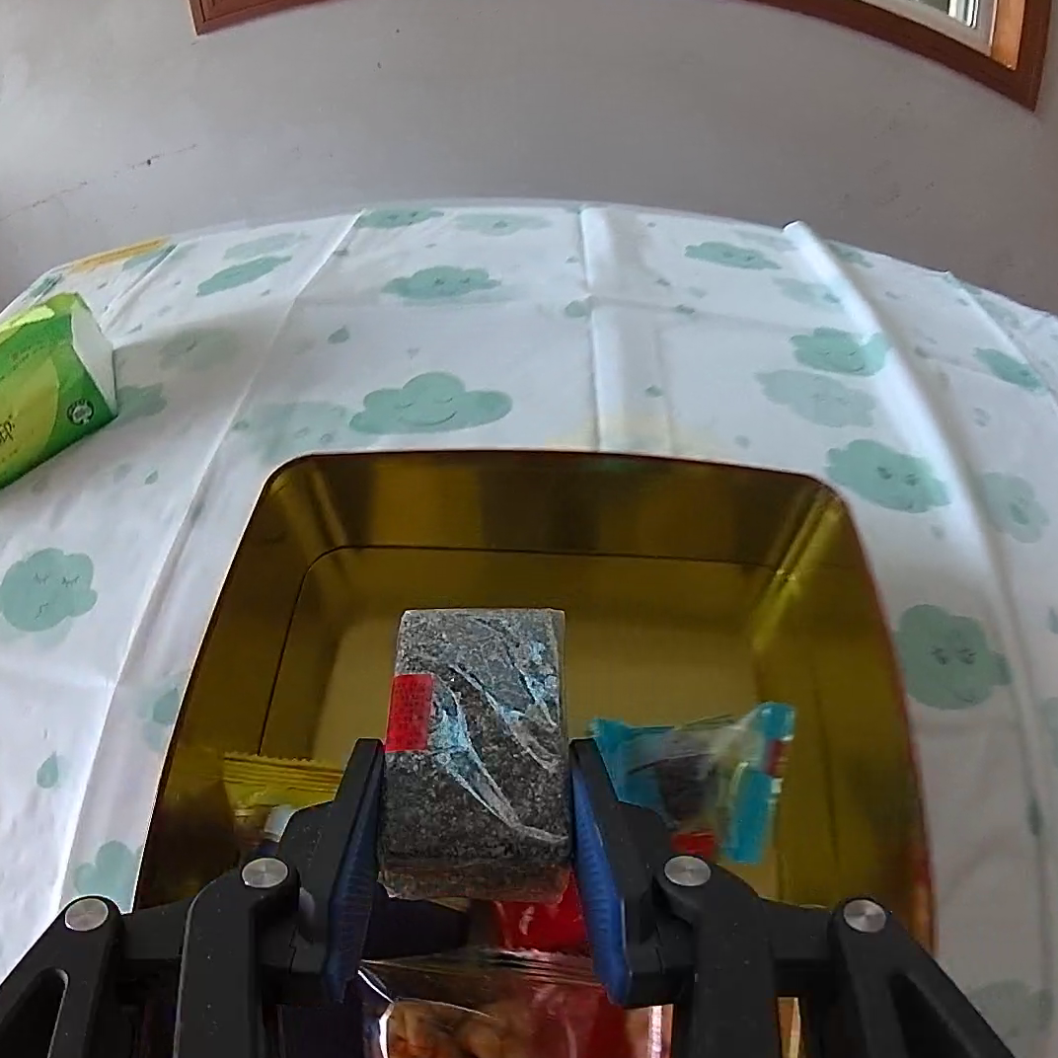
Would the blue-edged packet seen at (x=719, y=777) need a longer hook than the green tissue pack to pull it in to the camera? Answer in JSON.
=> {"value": "no"}
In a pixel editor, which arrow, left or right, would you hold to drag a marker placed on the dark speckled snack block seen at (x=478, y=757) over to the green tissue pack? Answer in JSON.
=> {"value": "left"}
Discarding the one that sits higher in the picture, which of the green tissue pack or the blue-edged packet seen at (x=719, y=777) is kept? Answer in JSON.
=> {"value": "the blue-edged packet"}
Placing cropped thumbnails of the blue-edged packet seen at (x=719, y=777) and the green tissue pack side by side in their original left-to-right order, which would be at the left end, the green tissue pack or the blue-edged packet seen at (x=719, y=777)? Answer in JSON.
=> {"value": "the green tissue pack"}
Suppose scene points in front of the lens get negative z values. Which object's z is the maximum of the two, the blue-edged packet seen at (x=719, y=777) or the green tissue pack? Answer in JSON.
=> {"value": "the blue-edged packet"}
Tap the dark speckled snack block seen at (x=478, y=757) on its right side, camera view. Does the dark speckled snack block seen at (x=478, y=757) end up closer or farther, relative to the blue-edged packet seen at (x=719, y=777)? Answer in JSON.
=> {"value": "farther"}
